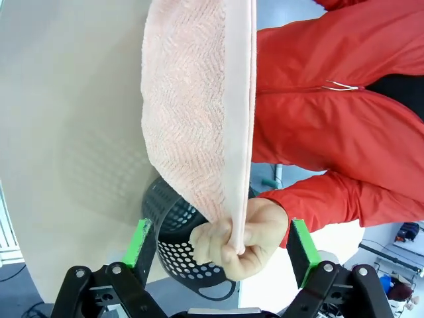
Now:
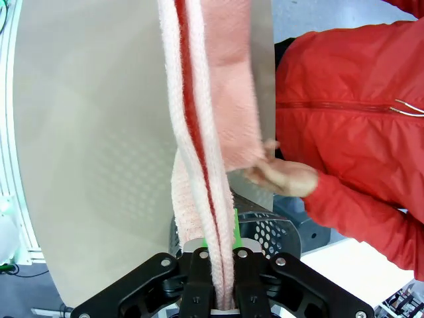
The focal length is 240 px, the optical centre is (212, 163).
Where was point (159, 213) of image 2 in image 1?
[131, 195]
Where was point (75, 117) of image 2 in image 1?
[53, 108]
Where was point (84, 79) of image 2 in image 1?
[63, 73]
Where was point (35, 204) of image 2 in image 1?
[12, 197]
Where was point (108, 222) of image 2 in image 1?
[85, 208]
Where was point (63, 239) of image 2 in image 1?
[40, 230]
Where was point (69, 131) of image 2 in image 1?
[47, 122]
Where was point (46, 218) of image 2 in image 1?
[23, 210]
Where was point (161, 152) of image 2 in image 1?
[131, 139]
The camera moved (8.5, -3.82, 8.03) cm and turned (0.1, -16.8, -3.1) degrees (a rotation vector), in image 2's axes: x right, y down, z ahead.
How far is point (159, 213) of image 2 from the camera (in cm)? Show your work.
Same point in image 1: (131, 195)
Lens distortion: too large to triangulate
Depth ≈ 52.3 cm
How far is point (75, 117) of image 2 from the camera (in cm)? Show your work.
Same point in image 1: (53, 108)
Lens distortion: too large to triangulate
Depth ≈ 43.3 cm
